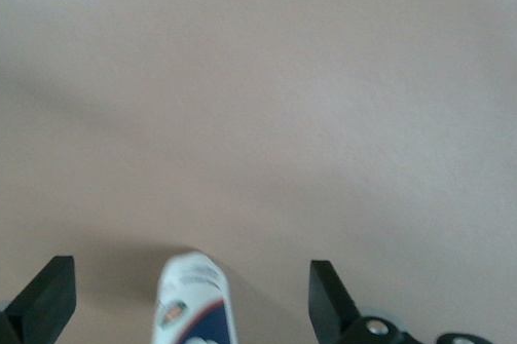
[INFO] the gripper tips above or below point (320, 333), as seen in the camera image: above
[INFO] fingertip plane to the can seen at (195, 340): 13 cm
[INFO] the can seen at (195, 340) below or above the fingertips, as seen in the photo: below
